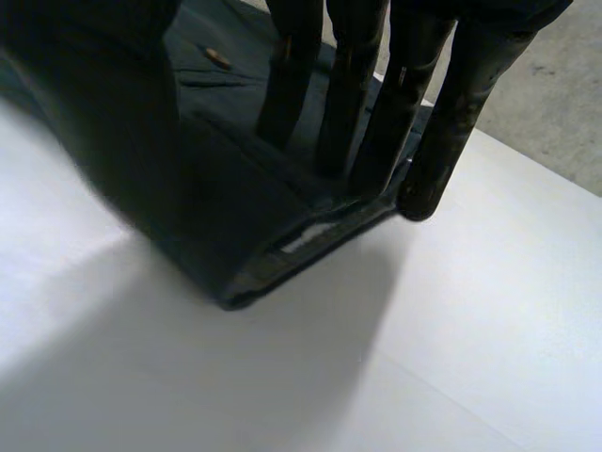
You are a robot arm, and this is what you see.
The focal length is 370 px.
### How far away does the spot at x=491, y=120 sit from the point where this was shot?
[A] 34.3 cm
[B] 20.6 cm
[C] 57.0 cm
[C] 57.0 cm

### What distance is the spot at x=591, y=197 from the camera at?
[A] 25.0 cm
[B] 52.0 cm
[B] 52.0 cm

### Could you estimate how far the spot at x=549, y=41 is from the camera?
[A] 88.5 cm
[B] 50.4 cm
[B] 50.4 cm

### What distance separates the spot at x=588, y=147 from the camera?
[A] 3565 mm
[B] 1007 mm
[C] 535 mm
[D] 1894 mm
[C] 535 mm

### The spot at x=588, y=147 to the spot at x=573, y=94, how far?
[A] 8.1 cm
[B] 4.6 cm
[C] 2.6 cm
[A] 8.1 cm

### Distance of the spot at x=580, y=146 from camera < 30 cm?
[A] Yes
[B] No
[B] No

